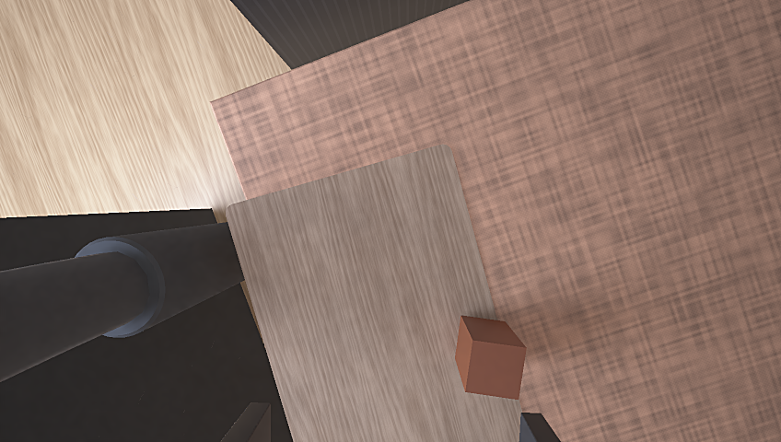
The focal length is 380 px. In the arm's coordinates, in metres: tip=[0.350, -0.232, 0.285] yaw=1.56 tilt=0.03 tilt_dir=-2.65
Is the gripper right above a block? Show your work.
Block: pixel (489, 357)
Where the gripper would land: (402, 269)
Offset right in the image ~ 0.067 m
Offset up in the image ~ -0.052 m
Image right, in the arm's axes = (cos(yaw), sin(yaw)) = (cos(1.56), sin(1.56)) = (0.011, 1.000)
Image up, in the arm's axes = (-sin(yaw), cos(yaw)) = (-1.000, 0.011)
Move = offset right * image right + offset up * image up = 0.067 * (0.011, 1.000) + (-0.052) * (-1.000, 0.011) = (0.053, 0.066) m
New position = tip + move = (0.350, -0.232) + (0.053, 0.066) = (0.403, -0.166) m
Length of the move = sqrt(0.053**2 + 0.066**2) = 0.085 m
Lined up (within 0.02 m)? 0.085 >= 0.02, so no
